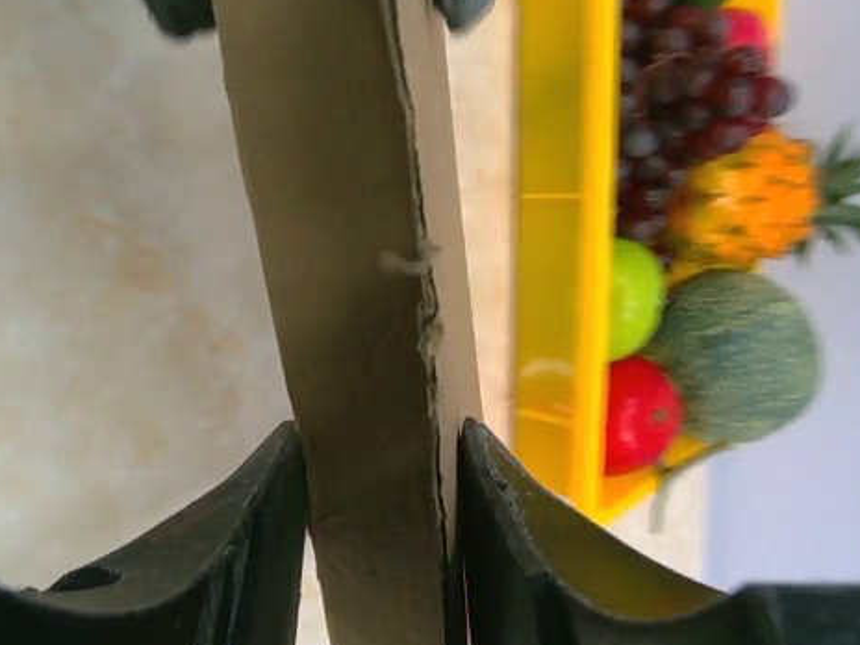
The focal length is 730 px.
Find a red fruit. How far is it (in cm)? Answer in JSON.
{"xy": [642, 425], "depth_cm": 41.8}
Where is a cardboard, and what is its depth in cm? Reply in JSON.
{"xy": [334, 52], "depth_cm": 10.8}
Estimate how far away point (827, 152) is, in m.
0.558
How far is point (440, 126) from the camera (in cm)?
12.8
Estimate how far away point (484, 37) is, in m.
0.378
